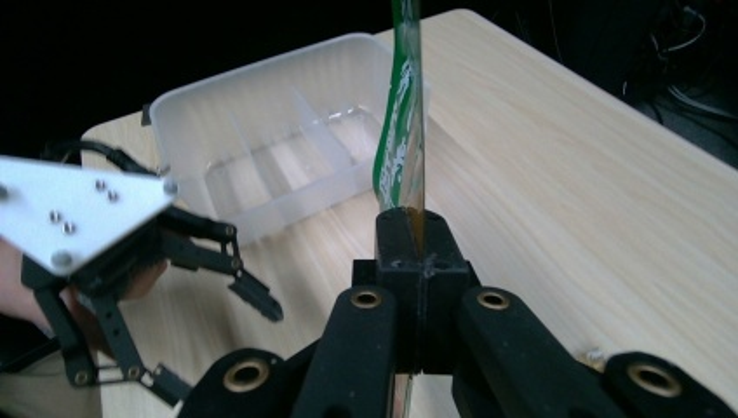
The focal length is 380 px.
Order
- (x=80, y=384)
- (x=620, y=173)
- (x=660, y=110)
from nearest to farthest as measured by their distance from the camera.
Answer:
1. (x=80, y=384)
2. (x=620, y=173)
3. (x=660, y=110)

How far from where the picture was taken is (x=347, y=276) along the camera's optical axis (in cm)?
33.1

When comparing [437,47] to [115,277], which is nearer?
[115,277]

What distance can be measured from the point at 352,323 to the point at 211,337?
0.282m

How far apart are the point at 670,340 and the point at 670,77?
1695 mm

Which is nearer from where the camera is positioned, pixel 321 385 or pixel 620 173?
pixel 321 385

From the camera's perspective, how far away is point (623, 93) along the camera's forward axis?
137.0cm

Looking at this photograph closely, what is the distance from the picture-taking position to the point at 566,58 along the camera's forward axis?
51.88 inches

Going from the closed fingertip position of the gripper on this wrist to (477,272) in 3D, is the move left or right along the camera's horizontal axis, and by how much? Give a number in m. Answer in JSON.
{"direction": "right", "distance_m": 0.085}

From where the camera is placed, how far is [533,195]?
1.231 feet

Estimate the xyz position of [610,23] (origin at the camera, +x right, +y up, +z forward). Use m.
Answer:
(0.765, 0.587, 1.189)

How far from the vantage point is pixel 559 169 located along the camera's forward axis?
15.57 inches

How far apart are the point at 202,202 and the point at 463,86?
350mm

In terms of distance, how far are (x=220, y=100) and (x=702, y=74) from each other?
190.0 cm

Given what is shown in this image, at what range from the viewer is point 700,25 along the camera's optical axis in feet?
4.353

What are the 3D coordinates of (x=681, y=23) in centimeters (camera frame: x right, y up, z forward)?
(111.4, 66.0, 134.0)

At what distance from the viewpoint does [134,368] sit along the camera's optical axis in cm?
19.8

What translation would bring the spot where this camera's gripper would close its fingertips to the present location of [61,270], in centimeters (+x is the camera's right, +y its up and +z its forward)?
(-13.6, -1.9, 4.4)

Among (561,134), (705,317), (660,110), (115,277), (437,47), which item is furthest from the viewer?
(660,110)

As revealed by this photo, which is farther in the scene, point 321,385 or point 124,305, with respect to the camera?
point 124,305

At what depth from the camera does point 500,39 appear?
565 mm

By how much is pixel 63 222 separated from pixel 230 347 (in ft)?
0.562

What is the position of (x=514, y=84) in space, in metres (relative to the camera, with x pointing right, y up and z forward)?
(0.191, 0.163, 0.494)

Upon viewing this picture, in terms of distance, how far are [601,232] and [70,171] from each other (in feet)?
1.283

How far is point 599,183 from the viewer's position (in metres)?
0.381

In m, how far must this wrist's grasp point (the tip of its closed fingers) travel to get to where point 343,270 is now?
0.229

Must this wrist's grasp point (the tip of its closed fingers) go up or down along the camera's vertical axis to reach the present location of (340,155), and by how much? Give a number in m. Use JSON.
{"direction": "up", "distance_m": 0.059}
